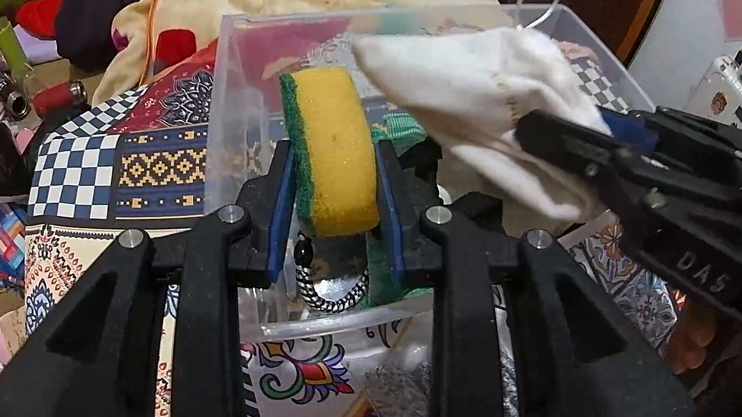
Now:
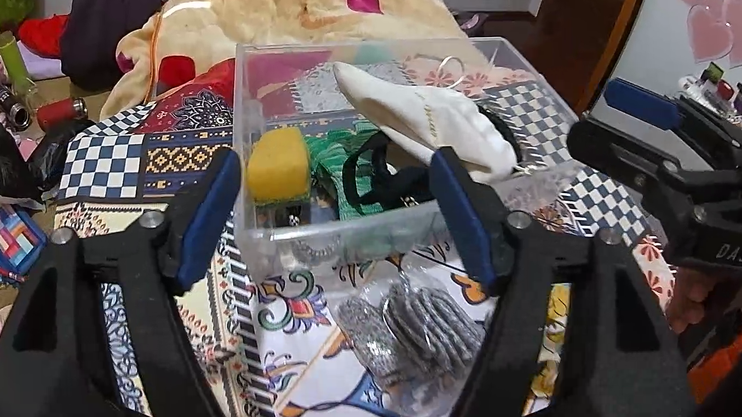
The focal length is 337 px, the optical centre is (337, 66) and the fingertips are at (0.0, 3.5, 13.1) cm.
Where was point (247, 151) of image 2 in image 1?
[228, 161]
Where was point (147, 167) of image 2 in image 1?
[120, 179]
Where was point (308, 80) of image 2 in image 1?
[324, 55]
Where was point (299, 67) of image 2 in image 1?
[313, 39]
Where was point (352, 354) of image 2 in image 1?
out of view
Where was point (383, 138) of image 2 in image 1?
[432, 148]
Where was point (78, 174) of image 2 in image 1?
[46, 187]
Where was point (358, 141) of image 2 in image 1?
[395, 148]
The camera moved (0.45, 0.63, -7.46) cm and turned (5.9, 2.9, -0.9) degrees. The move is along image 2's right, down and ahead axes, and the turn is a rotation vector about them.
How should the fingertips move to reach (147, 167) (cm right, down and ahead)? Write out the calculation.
Same point in image 1: (120, 179)
Lens distortion: too large to triangulate
Estimated depth ≈ 23.9 cm
Right of the camera ≈ -15.8 cm
Down from the camera ≈ 8.4 cm
Offset = (right, down, depth) - fingertips = (-15.8, 8.4, 23.9) - (0.0, 3.5, 13.1) = (-15.8, 4.9, 10.8) cm
Between the fingers? no
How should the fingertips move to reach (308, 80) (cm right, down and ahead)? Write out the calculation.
Same point in image 1: (324, 55)
Lens distortion: small
Without the rotation = (324, 55) rotated by (-5.9, -2.9, 0.9) degrees = (307, 89)
Parallax in y = 89 - 80 = 9 px, too small to triangulate
Estimated depth ≈ 28.9 cm
Right of the camera = (x - centre x) · depth / focal length = (308 - 337) · 28.9 / 337 = -2.5 cm
Down from the camera = (y - centre y) · depth / focal length = (80 - 66) · 28.9 / 337 = 1.2 cm
Offset = (right, down, depth) - fingertips = (-2.5, 1.2, 28.9) - (0.0, 3.5, 13.1) = (-2.5, -2.3, 15.8) cm
Between the fingers? no
